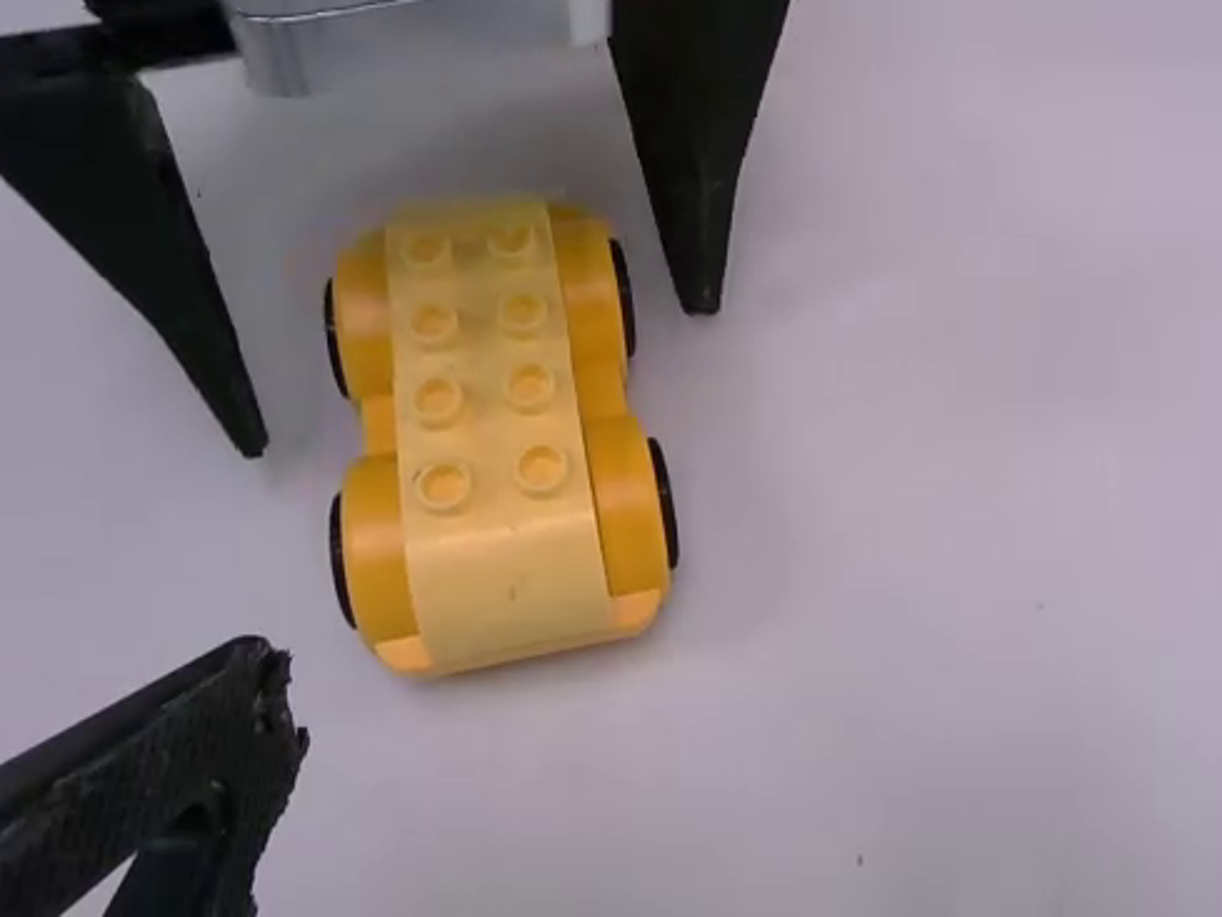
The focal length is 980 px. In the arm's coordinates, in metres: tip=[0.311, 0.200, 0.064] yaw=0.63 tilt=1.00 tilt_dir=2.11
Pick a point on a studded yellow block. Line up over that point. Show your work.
Studded yellow block: pixel (503, 510)
Where the gripper would land: (696, 798)
Offset right in the picture ≈ -0.037 m
Offset up in the picture ≈ 0.039 m
Picture right, in the arm's axes = (cos(yaw), sin(yaw)) = (cos(0.63), sin(0.63)) = (0.808, 0.589)
Picture up, in the arm's axes = (-sin(yaw), cos(yaw)) = (-0.589, 0.808)
Move = offset right * picture right + offset up * picture up = -0.037 * (0.808, 0.589) + 0.039 * (-0.589, 0.808) = (-0.053, 0.010) m
Target = tip + move = (0.311, 0.200) + (-0.053, 0.010) = (0.258, 0.210) m
Length of the move = sqrt((-0.053)^2 + 0.010^2) = 0.054 m
Already lined up (within 0.02 m)? 0.054 >= 0.02, so no
